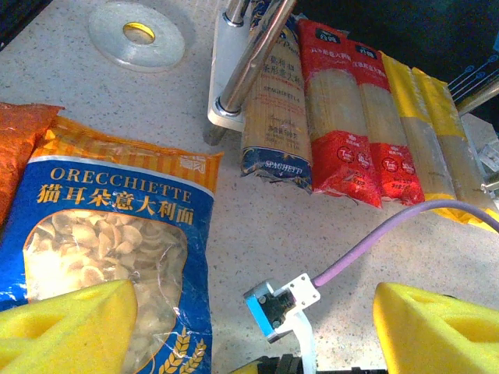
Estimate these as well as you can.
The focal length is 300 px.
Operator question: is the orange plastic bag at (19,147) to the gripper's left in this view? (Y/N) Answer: Y
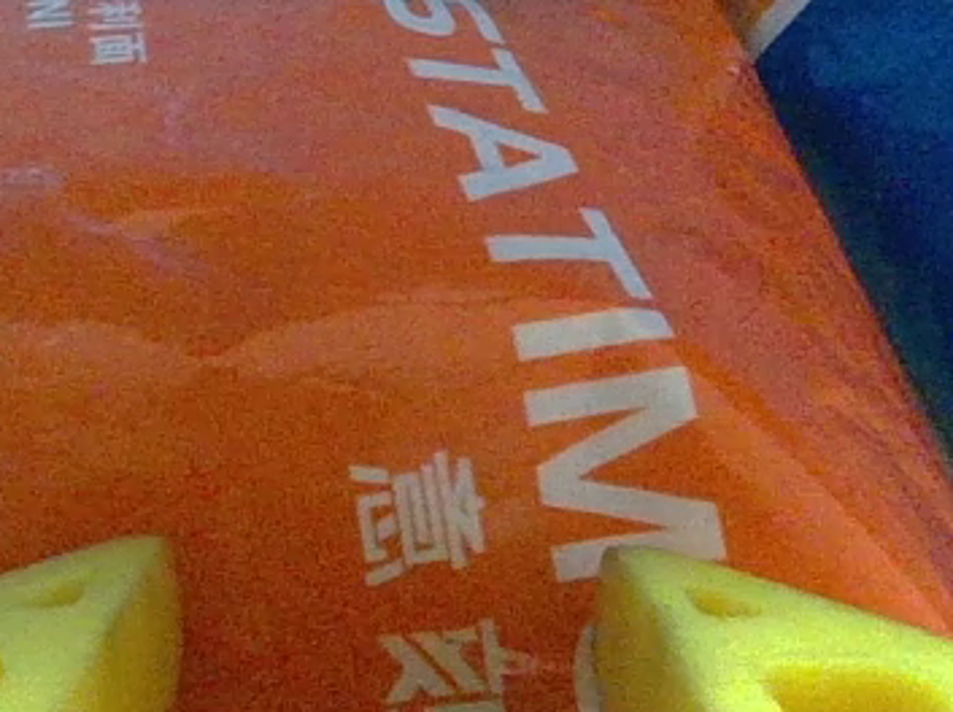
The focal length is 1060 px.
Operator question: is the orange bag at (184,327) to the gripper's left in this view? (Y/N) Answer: Y
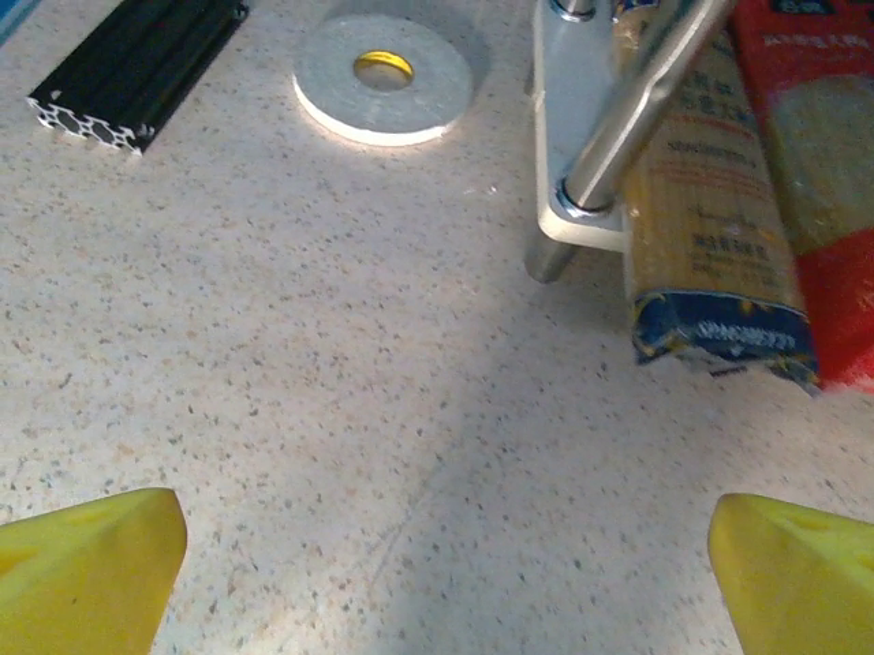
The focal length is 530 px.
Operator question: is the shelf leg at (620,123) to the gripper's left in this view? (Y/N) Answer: N
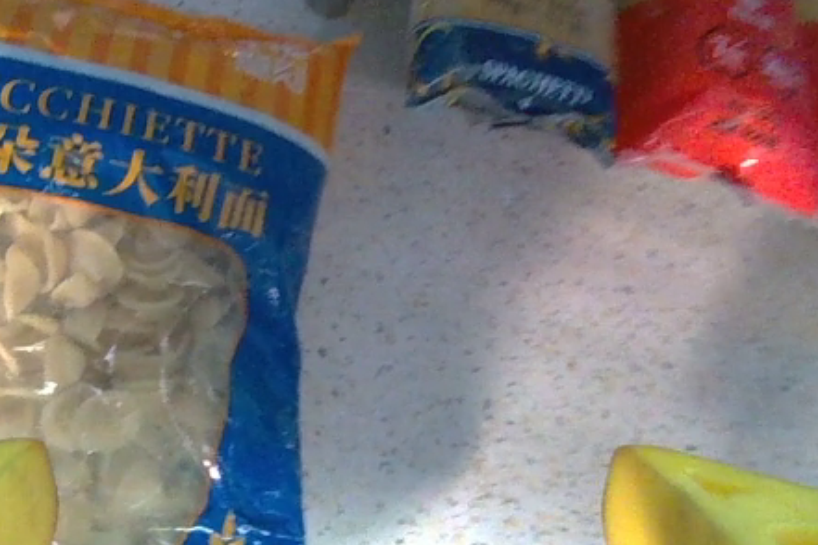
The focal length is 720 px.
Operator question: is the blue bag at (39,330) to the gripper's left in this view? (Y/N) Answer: Y
